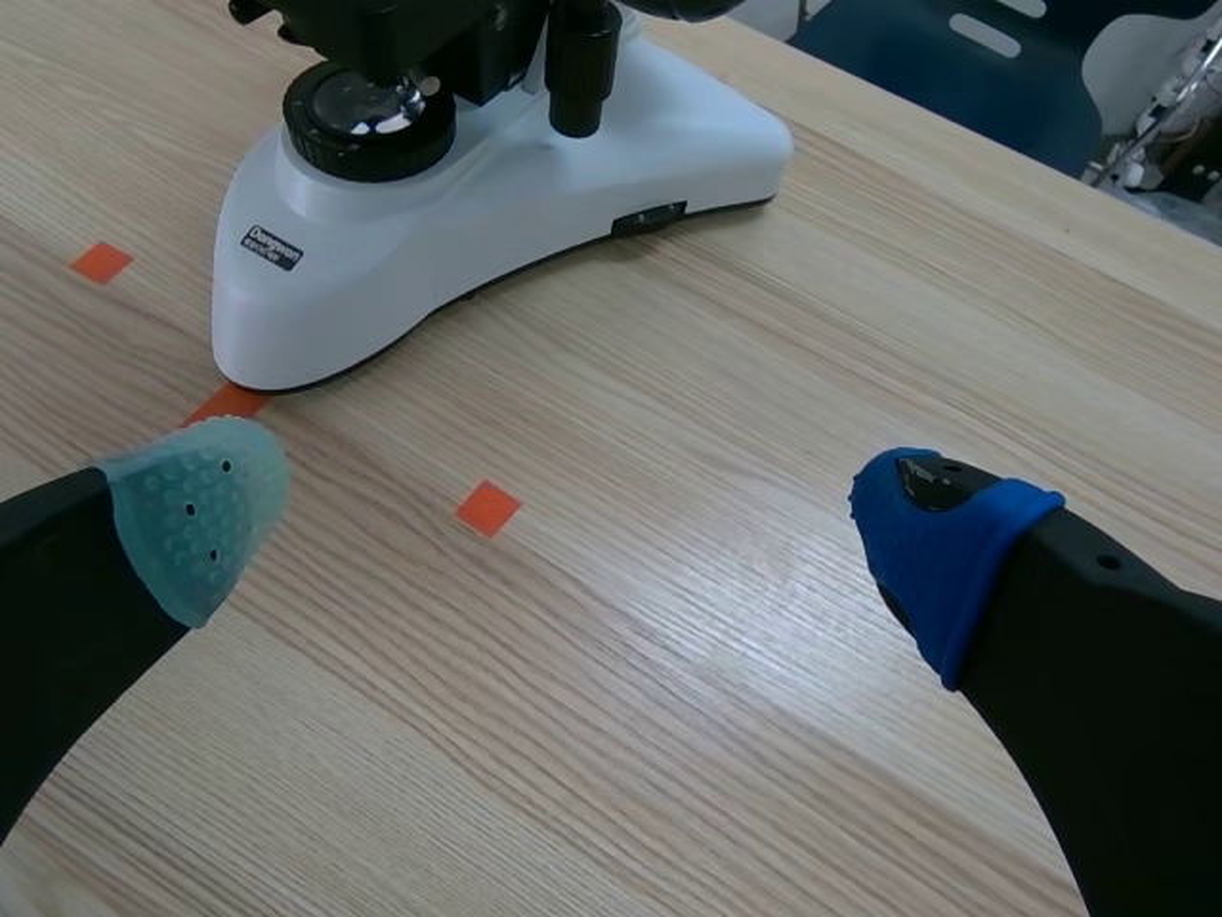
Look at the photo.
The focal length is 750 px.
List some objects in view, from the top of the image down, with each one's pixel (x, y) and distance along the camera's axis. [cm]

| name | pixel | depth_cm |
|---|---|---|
| dark blue chair | [1035, 104] | 102.1 |
| white microscope | [438, 151] | 28.6 |
| orange tape piece | [100, 264] | 33.3 |
| orange tape piece | [235, 402] | 31.0 |
| orange tape piece | [487, 509] | 30.3 |

